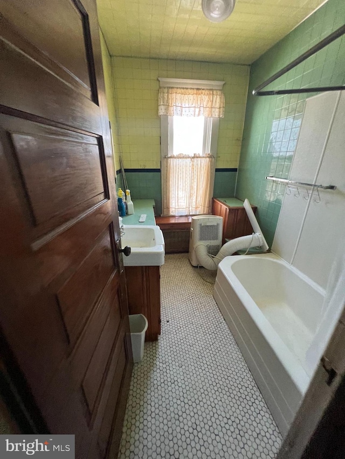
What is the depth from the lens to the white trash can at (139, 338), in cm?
122.4
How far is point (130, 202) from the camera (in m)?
1.838
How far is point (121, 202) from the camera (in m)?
1.736
